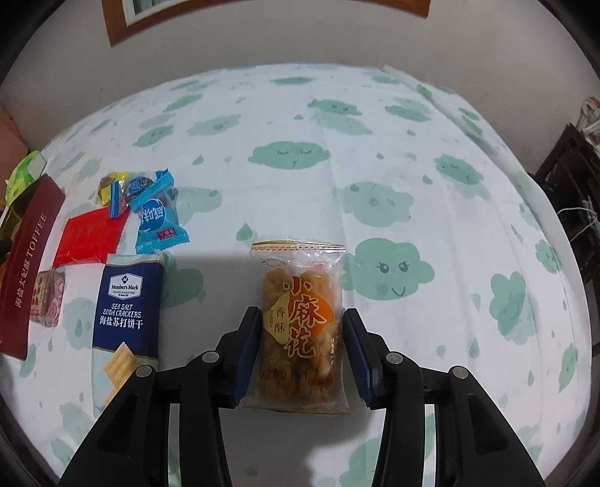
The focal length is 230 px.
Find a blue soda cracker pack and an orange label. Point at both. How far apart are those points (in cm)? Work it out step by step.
Blue soda cracker pack: pixel (128, 308), depth ≈ 10.9 cm
Orange label: pixel (300, 313), depth ≈ 10.7 cm
Gap across the image ≈ 10.5 cm
Depth gap = 10.9 - 10.7 = 0.2 cm
Distance = √(gap across the image² + depth gap²) = √(10.5² + 0.2²) = 10.5 cm
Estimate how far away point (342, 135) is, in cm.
21.4
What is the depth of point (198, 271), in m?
0.140
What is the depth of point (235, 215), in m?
0.162
